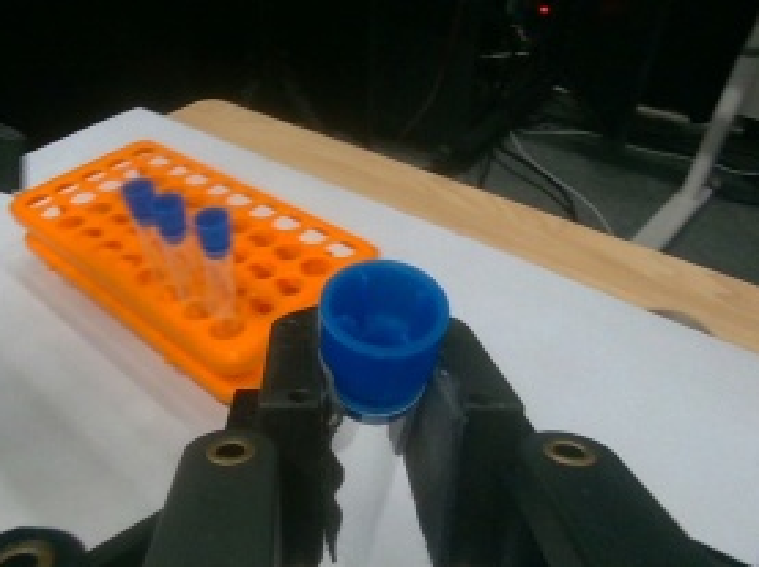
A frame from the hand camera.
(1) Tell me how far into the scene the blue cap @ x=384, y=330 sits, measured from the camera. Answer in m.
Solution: ~0.086 meters
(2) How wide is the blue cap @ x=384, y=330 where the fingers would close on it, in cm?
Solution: ~1.6 centimeters
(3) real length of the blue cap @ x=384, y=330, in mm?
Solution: ~23 millimeters
